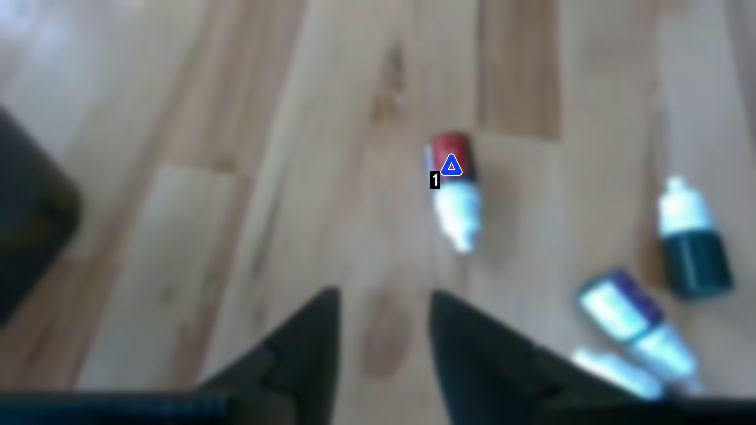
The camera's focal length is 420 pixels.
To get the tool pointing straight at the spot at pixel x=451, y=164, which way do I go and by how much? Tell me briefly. The offset is 3 centimeters to the right and 2 centimeters up.
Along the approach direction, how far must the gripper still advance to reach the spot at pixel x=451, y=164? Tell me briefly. About 8 centimeters.
